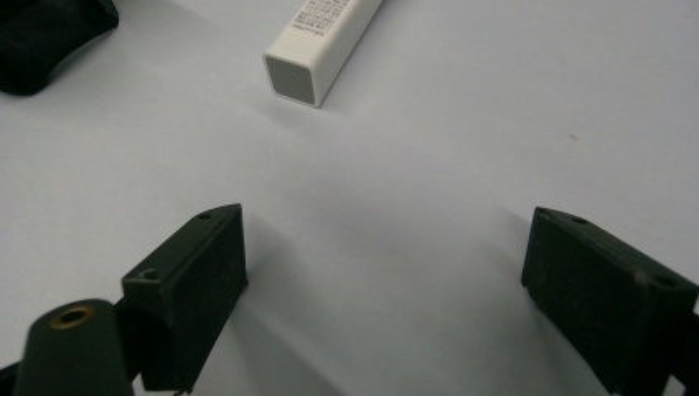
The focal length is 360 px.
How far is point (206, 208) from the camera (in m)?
0.100
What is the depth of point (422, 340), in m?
0.093
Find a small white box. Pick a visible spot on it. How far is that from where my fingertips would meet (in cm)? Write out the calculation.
Where the fingertips would meet: pixel (377, 218), depth: about 11.2 cm
Small white box: pixel (307, 55), depth: about 11.6 cm
Ahead = object depth - fingertip depth = 11.6 - 11.2 = 0.4 cm
Right of the fingertips: about -2.2 cm
Down from the fingertips: about -5.3 cm
Distance = sqrt(ahead^2 + right^2 + down^2) = sqrt(0.4^2 + (-2.2)^2 + (-5.3)^2) = 5.8 cm
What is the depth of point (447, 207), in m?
0.111
